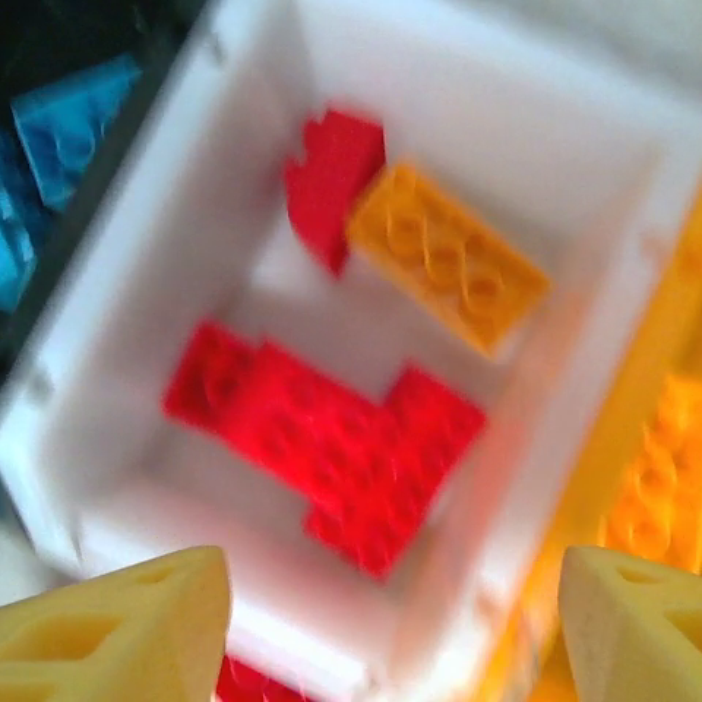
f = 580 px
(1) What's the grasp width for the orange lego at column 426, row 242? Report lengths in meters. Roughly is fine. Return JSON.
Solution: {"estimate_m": 0.03}
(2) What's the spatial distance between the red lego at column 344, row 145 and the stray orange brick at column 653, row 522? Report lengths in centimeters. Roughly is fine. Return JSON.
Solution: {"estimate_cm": 15}
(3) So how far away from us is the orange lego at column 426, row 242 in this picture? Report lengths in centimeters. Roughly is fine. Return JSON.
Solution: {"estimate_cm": 18}
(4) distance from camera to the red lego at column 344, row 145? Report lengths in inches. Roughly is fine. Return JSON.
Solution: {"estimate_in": 7}
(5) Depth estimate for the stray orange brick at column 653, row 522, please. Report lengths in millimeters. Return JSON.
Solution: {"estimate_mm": 175}
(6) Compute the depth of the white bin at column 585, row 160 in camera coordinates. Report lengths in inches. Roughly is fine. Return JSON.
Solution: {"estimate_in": 6}
